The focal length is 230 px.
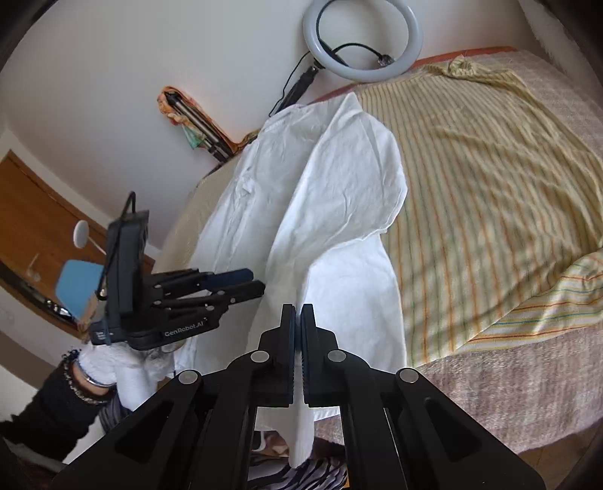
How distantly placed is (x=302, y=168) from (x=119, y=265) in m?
0.268

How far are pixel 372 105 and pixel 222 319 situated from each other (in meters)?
0.387

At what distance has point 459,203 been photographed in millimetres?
150

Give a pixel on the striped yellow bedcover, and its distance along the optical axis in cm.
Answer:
(490, 181), 13.5 cm

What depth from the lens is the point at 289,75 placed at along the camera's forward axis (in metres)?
0.453

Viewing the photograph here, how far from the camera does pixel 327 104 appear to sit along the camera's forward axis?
0.401m

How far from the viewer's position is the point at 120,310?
0.141 meters

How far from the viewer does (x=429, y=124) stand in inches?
8.28

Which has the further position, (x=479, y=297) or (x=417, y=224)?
(x=417, y=224)

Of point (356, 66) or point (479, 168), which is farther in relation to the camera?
point (356, 66)

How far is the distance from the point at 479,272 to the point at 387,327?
7.5 centimetres

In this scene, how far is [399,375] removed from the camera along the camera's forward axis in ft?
0.215

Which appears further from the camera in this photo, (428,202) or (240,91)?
(240,91)

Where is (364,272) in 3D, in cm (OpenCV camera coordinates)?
(5.1, 1.6, 17.2)

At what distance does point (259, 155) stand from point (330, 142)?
0.221 meters

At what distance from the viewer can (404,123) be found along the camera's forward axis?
241 mm

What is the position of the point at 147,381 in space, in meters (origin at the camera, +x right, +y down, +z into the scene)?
(-0.157, 0.136, 0.177)

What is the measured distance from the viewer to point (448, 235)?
0.146m
